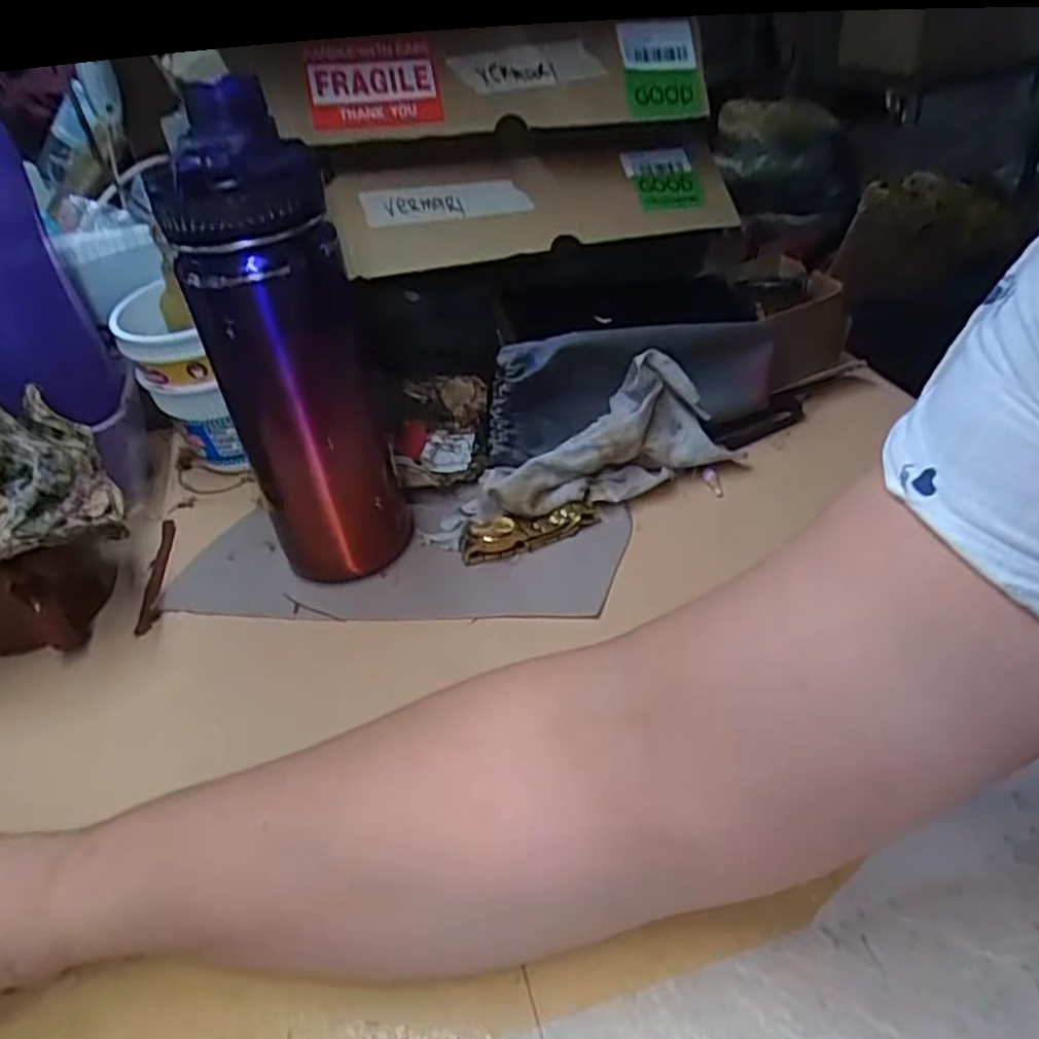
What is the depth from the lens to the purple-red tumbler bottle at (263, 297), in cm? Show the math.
Edge pixels: (199, 83), (365, 577)
True size across the view ≈ 26.0 cm
Size in pixels = √((365 - 199)² + (577 - 83)²) = 521 px
Focal length ≈ 770 px
Depth = focal length · true size / size in pixels = 770 · 26.0 / 521 = 38.4 cm
